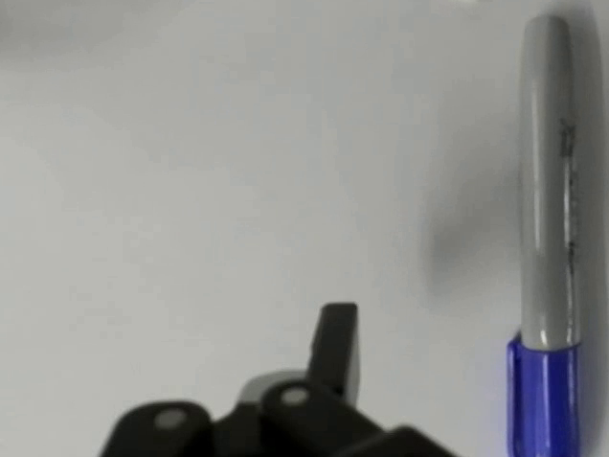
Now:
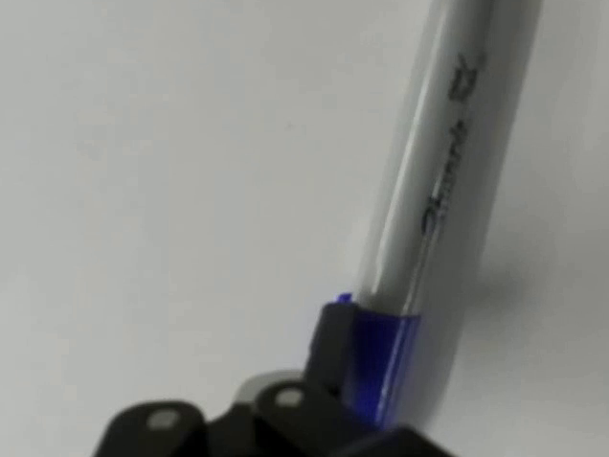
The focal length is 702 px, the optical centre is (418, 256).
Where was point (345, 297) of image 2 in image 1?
[517, 339]
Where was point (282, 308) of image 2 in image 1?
[462, 368]
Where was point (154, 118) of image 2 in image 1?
[323, 245]
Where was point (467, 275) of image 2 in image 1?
[602, 293]
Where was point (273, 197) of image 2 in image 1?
[432, 279]
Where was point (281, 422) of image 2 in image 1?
on the gripper
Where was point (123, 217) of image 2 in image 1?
hidden
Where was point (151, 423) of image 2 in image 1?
on the gripper
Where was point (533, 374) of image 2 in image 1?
out of view
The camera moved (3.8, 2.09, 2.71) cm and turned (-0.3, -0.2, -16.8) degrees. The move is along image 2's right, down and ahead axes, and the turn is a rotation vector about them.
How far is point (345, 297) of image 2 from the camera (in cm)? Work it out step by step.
Same point in image 1: (517, 339)
Lens distortion: small
Without the rotation = (517, 339) rotated by (0.3, 0.2, 16.8) degrees = (492, 361)
Disparity in x = 492 - 345 = 147 px
Pixels from centre = 492 - 418 = 74 px
Depth = (focal length * move right - pixels from centre * move ahead) / disparity = (702 * 3.8 - 74 * 2.71) / 147 = (2667.6 - 200.54) / 147 = 2467.06 / 147 = 16.8 cm
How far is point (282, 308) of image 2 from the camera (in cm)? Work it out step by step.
Same point in image 1: (462, 368)
Lens distortion: small
Without the rotation = (462, 368) rotated by (0.3, 0.2, 16.8) degrees = (431, 373)
Disparity in x = 431 - 282 = 149 px
Pixels from centre = 431 - 418 = 13 px
Depth = (focal length * move right - pixels from centre * move ahead) / disparity = (702 * 3.8 - 13 * 2.71) / 149 = (2667.6 - 35.23) / 149 = 2632.37 / 149 = 17.7 cm
